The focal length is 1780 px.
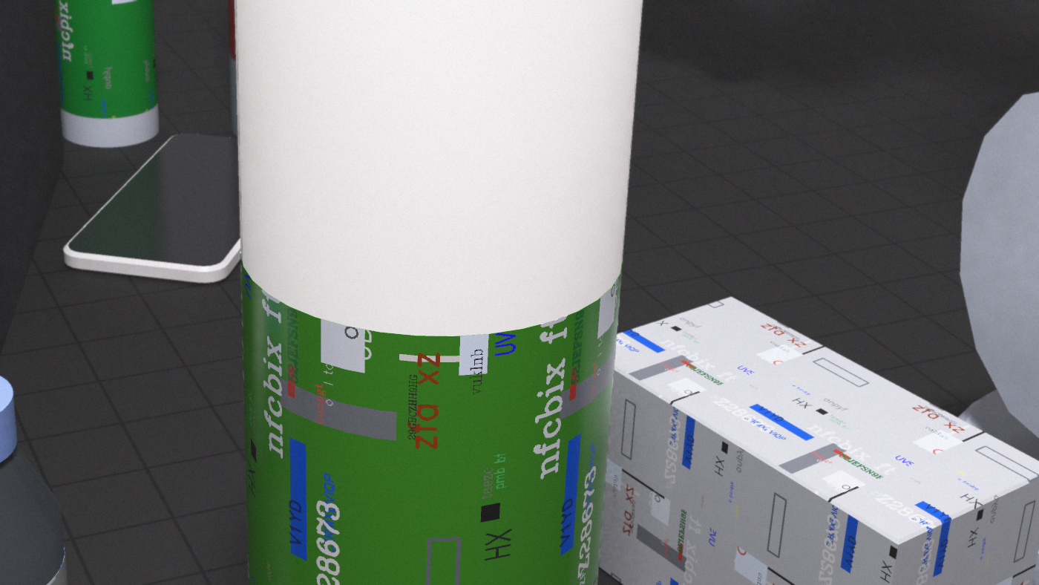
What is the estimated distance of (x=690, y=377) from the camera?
0.536 m

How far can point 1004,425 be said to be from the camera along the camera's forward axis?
59.6cm

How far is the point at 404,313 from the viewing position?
37.2cm

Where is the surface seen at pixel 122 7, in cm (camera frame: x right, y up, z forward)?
(-18.9, 13.6, 84.9)

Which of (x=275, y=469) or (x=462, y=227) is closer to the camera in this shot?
(x=462, y=227)

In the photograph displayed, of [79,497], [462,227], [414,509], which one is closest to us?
[462,227]

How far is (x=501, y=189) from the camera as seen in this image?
1.189 ft

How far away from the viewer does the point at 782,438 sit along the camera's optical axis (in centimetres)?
50.6

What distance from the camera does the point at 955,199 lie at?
866mm

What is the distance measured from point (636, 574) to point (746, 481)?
0.069 metres

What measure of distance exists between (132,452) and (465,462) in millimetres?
264

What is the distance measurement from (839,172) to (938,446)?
15.80 inches

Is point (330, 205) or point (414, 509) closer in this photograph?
point (330, 205)

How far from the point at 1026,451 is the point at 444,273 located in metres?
0.285

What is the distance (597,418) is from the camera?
412mm

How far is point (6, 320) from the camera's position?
2.276 ft

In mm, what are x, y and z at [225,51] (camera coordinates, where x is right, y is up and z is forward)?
(-167, 137, 1016)
